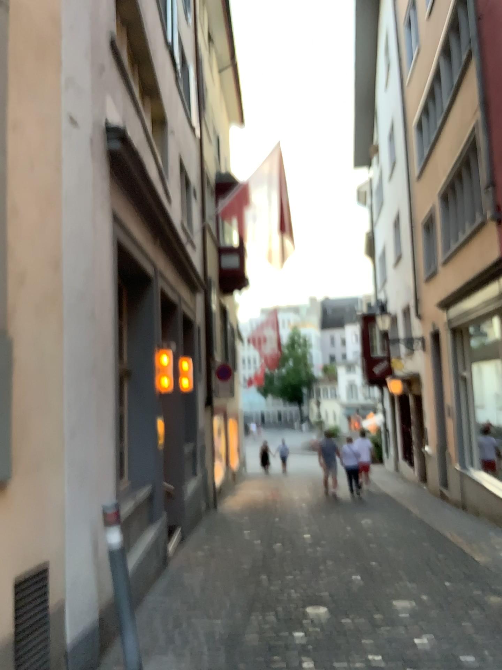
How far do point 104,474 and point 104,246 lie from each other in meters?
1.70

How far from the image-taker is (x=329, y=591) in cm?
456

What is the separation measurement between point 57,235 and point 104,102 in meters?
1.59

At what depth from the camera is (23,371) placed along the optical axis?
2.91 meters

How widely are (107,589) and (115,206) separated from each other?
9.67 feet

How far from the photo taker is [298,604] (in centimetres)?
437

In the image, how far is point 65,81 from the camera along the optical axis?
139 inches

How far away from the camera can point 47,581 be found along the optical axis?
121 inches

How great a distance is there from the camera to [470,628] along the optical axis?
12.5 ft

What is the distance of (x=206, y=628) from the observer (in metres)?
4.11

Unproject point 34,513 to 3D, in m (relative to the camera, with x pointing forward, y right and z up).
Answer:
(2.99, -1.15, -0.98)

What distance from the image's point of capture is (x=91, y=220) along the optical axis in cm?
398

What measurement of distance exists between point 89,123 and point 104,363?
5.66ft

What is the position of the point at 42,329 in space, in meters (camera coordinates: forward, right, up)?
(3.11, -1.15, -0.01)

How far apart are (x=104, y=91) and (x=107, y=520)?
10.4ft

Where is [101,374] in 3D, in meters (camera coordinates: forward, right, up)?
(4.17, -1.09, -0.34)

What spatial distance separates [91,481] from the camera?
3748mm
